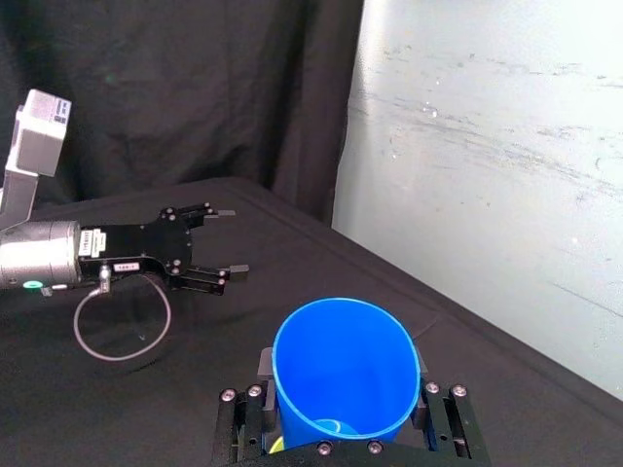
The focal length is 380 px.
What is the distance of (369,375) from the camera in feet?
0.60

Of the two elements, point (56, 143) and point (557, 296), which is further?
point (557, 296)

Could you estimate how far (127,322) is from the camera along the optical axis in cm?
43.9

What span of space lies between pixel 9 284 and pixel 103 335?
12.8cm

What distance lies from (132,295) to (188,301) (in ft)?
0.23

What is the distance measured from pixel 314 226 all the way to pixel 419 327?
0.28 meters

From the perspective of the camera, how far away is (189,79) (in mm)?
728

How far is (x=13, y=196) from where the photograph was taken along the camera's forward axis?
271mm

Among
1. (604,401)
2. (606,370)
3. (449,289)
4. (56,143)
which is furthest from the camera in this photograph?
(449,289)

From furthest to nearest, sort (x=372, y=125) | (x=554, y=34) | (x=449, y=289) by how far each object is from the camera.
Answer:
(x=372, y=125)
(x=449, y=289)
(x=554, y=34)

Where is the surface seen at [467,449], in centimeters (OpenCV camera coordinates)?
(5.5, 7.5, 13.6)

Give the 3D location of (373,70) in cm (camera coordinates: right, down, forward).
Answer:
(13.0, -38.0, 85.6)

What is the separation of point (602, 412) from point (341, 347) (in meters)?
0.36

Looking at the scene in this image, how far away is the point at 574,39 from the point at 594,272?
356mm

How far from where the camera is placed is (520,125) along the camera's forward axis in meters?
0.64

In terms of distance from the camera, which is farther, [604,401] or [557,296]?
[557,296]

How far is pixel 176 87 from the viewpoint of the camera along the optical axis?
2.389 feet

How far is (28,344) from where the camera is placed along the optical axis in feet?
1.31

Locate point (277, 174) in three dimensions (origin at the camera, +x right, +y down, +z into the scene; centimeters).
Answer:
(-8.9, -15.6, 91.9)

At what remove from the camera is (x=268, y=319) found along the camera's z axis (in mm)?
462

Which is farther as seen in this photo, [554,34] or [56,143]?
[554,34]

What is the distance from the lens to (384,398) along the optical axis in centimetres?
17.6

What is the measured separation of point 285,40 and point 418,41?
261mm
